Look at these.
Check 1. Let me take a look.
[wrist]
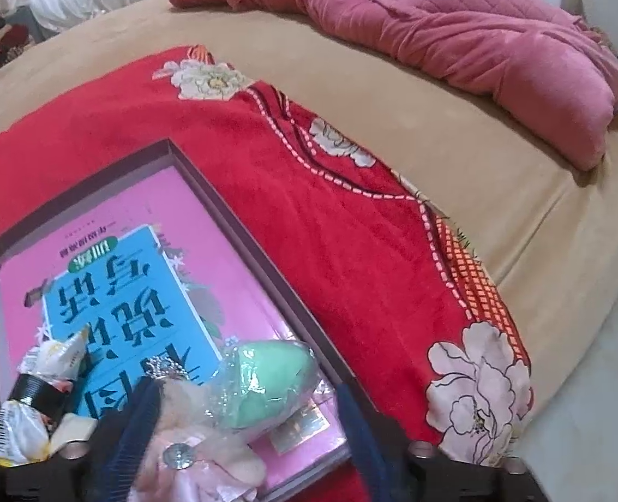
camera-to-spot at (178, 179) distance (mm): 293
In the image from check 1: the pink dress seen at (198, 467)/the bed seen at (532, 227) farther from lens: bed
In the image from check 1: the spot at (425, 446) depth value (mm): 77
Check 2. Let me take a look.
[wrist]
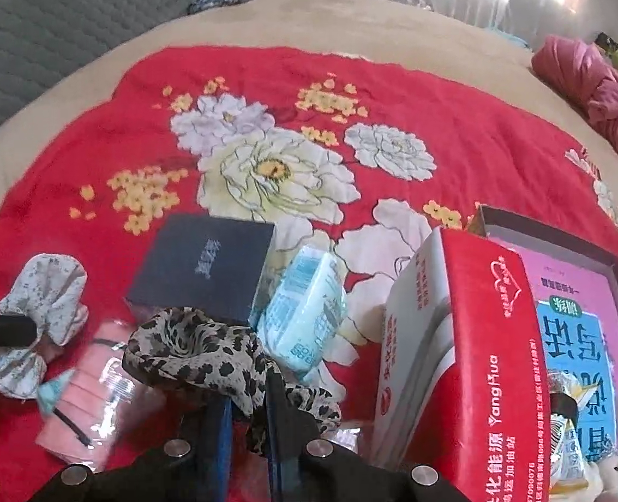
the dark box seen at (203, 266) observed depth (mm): 184
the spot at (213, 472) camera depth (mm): 65
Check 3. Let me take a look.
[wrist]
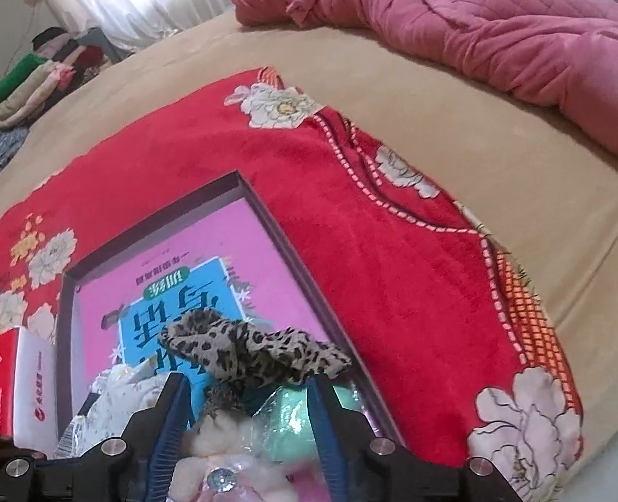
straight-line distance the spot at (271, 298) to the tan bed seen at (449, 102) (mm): 360
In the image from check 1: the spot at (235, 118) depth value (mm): 334
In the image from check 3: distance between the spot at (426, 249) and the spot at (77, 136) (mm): 894
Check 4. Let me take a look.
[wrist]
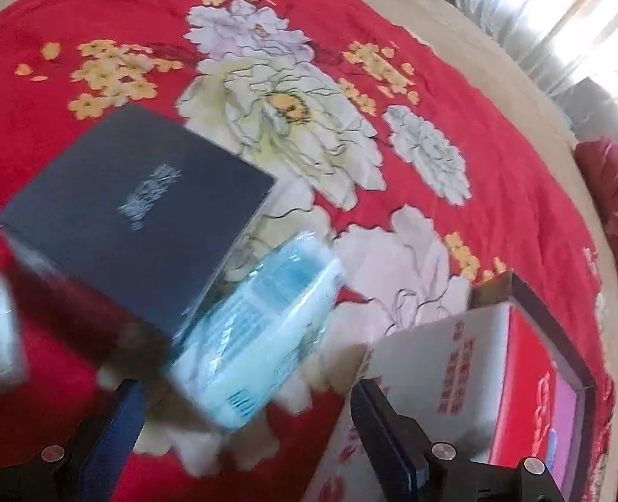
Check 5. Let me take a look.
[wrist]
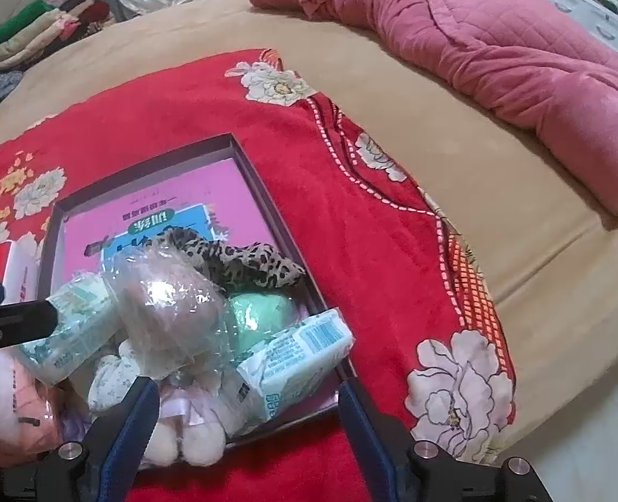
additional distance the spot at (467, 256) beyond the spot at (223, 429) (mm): 104
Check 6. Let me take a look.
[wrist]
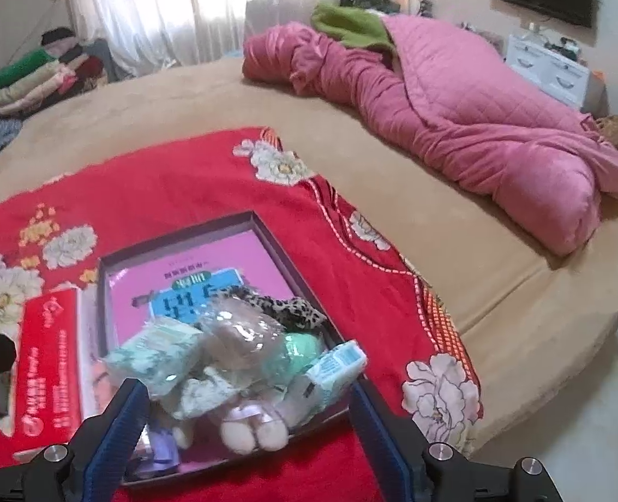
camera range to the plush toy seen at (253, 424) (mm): 224
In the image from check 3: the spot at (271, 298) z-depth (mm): 256
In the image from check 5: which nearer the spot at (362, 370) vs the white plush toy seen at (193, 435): white plush toy seen at (193, 435)
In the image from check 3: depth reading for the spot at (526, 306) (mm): 195
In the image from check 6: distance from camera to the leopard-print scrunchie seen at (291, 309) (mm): 290
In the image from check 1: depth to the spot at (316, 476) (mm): 135
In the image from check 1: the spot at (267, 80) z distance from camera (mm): 433
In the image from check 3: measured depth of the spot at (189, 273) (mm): 292
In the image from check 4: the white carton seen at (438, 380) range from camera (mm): 110
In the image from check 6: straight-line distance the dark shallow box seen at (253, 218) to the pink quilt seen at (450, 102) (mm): 517
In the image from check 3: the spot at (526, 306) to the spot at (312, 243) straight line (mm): 172
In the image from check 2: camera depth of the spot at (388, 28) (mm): 830
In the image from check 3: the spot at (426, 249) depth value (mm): 252
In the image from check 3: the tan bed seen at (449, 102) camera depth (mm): 401
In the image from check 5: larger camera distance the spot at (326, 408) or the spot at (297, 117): spot at (297, 117)
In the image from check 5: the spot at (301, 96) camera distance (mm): 454
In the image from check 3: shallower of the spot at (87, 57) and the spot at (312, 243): spot at (312, 243)
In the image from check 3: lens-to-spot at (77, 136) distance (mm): 715
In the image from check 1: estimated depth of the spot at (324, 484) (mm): 151
